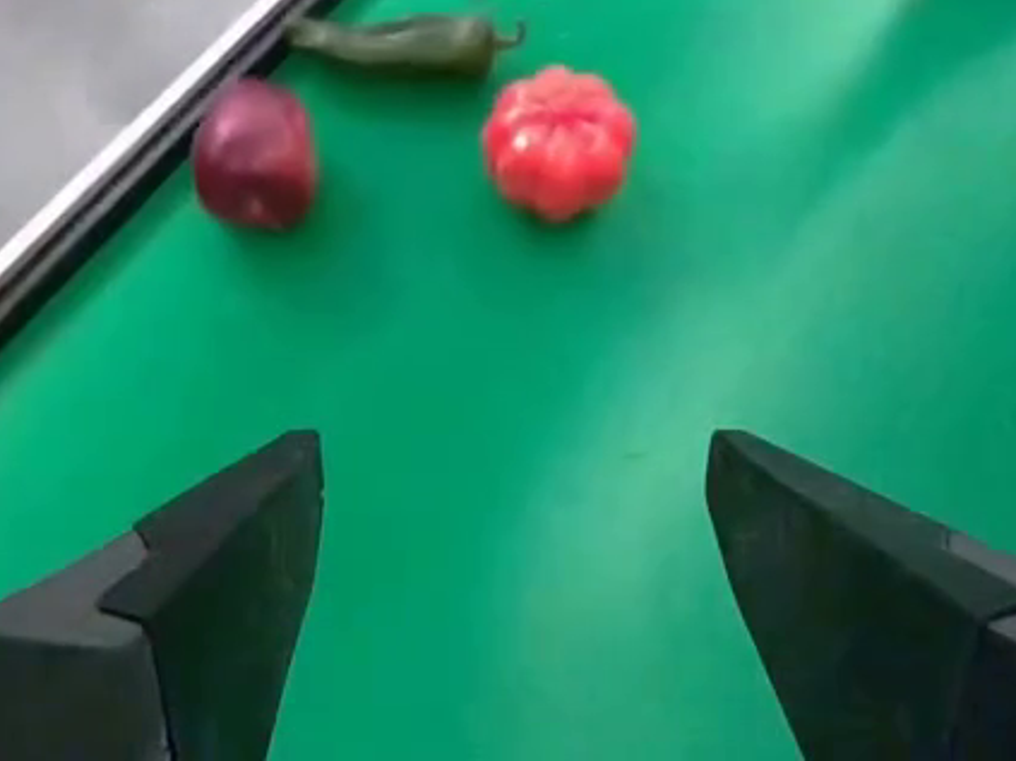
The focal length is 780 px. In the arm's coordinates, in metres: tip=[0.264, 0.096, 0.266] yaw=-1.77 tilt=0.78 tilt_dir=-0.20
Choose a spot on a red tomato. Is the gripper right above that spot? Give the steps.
Red tomato: at (558, 135)
Spot straight below the gripper: (482, 624)
Offset right in the picture ~ 0.042 m
Offset up in the picture ~ 0.232 m
Picture right, in the arm's axes = (cos(yaw), sin(yaw)) = (cos(-1.77), sin(-1.77)) = (-0.198, -0.980)
Picture up, in the arm's axes = (-sin(yaw), cos(yaw)) = (0.980, -0.198)
Move = offset right * picture right + offset up * picture up = 0.042 * (-0.198, -0.980) + 0.232 * (0.980, -0.198) = (0.219, -0.087) m
Target = tip + move = (0.264, 0.096) + (0.219, -0.087) = (0.483, 0.009) m
Distance to move = sqrt(0.219**2 + (-0.087)**2) = 0.236 m
Lined up (within 0.02 m)? 0.236 >= 0.02, so no
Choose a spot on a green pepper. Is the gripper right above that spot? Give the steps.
Green pepper: at (431, 44)
Spot straight below the gripper: (482, 624)
Offset right in the picture ~ -0.025 m
Offset up in the picture ~ 0.312 m
Picture right, in the arm's axes = (cos(yaw), sin(yaw)) = (cos(-1.77), sin(-1.77)) = (-0.198, -0.980)
Picture up, in the arm's axes = (-sin(yaw), cos(yaw)) = (0.980, -0.198)
Move = offset right * picture right + offset up * picture up = -0.025 * (-0.198, -0.980) + 0.312 * (0.980, -0.198) = (0.311, -0.037) m
Target = tip + move = (0.264, 0.096) + (0.311, -0.037) = (0.575, 0.059) m
Distance to move = sqrt(0.311**2 + (-0.037)**2) = 0.313 m
Lined up (within 0.02 m)? 0.313 >= 0.02, so no
